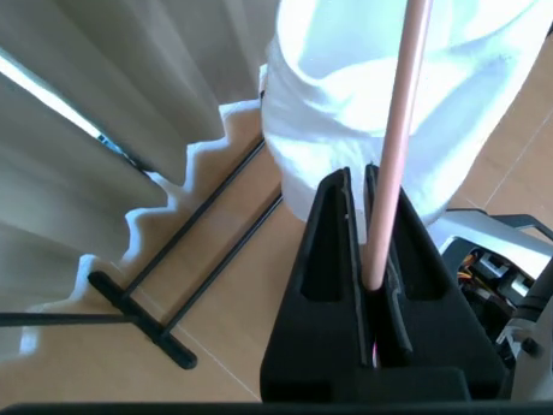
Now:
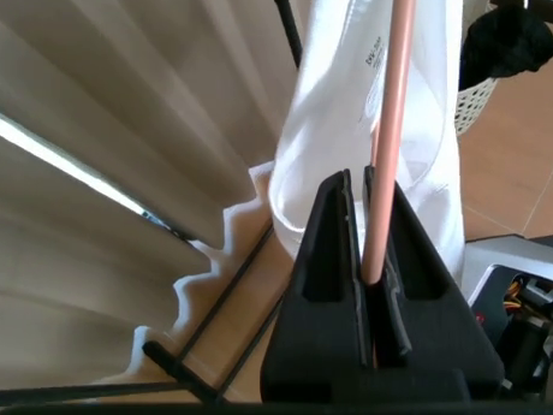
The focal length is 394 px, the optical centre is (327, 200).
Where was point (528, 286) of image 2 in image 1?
[481, 260]
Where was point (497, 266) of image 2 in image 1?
[456, 238]
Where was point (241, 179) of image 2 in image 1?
[211, 117]
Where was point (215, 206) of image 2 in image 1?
[180, 141]
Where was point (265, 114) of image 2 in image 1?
[244, 48]
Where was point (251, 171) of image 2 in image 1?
[222, 108]
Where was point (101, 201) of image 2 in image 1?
[52, 117]
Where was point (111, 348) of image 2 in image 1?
[53, 274]
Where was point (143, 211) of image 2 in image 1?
[99, 134]
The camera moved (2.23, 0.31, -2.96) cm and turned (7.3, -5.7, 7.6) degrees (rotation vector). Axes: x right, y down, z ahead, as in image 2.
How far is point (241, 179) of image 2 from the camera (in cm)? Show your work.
Match in image 1: (211, 117)
Lens distortion: small
Corrected for the turn = (211, 117) rotated by (-7.3, 5.7, -7.6) degrees = (248, 182)
Parallax in x = 248 - 241 = 7 px, too small to triangulate
Depth ~ 119.5 cm
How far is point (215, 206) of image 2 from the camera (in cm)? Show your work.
Match in image 1: (180, 141)
Lens distortion: small
Corrected for the turn = (180, 141) rotated by (-7.3, 5.7, -7.6) degrees = (221, 209)
Parallax in x = 221 - 215 = 6 px, too small to triangulate
Depth ~ 120.0 cm
